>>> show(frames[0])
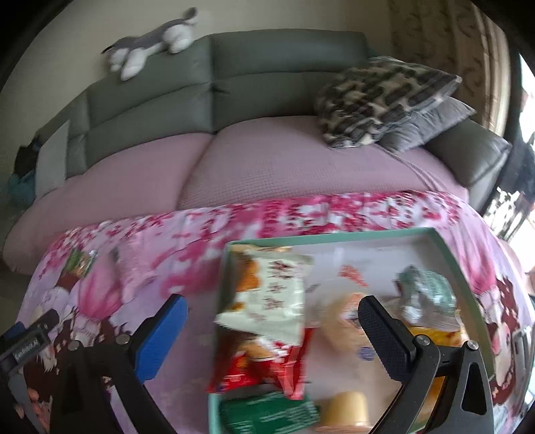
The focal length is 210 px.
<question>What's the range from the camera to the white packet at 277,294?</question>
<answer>16.4 cm.</answer>
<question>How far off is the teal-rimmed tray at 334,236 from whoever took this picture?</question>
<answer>23.9 cm.</answer>
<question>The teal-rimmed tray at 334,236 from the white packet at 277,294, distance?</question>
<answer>11.3 cm.</answer>
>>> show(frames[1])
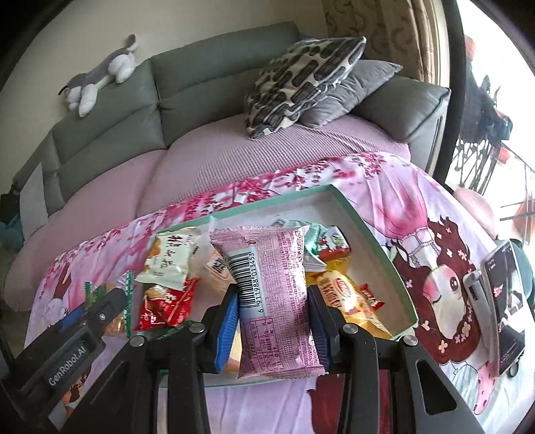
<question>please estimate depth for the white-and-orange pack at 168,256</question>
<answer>22.1 cm.</answer>
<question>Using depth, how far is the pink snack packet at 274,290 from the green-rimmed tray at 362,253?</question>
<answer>16.7 cm.</answer>
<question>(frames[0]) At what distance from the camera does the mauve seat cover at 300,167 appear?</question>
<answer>40.0 cm.</answer>
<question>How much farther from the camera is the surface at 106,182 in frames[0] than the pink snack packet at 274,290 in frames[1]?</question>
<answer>38.8 cm.</answer>
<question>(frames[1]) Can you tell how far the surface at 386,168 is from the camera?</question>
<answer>34.9 cm.</answer>
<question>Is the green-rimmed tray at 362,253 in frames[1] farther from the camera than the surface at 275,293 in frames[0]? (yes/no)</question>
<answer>Yes.</answer>
